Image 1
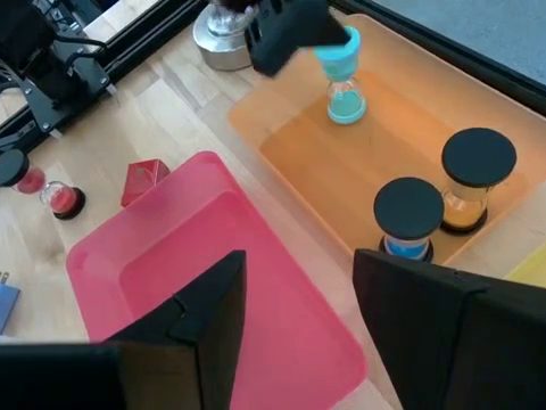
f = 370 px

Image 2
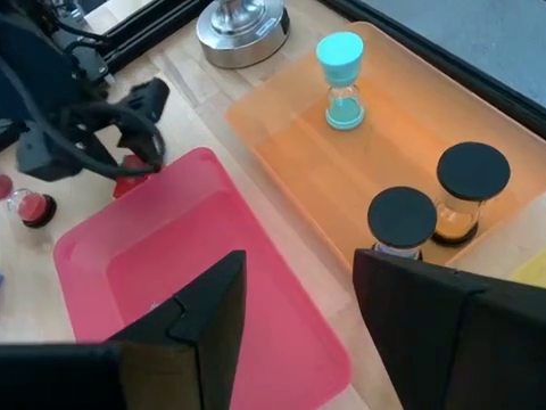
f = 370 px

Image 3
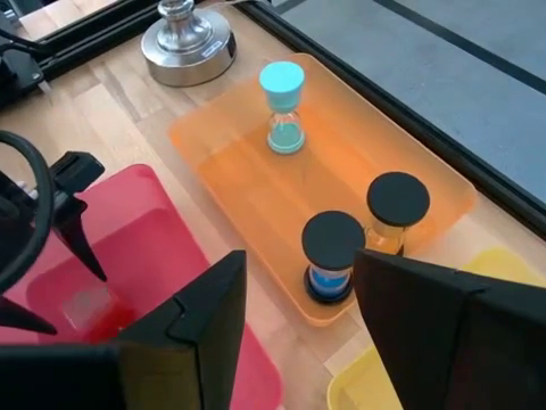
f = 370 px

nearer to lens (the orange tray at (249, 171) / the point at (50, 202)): The point at (50, 202).
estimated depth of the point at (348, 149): 17.0 inches.
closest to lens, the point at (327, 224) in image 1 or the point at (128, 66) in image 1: The point at (327, 224) in image 1.
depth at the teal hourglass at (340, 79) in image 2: 13.9 inches.
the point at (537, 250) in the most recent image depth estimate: 13.9 inches.
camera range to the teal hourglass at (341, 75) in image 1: 14.0 inches.
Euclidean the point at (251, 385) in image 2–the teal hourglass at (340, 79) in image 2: 11.5 inches.
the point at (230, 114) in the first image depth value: 18.7 inches.
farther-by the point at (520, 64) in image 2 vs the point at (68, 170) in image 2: 40.2 inches.
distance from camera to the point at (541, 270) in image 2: 12.2 inches.
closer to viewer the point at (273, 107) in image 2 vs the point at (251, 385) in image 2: The point at (251, 385) in image 2.
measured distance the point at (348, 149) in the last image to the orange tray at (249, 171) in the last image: 4.7 inches.
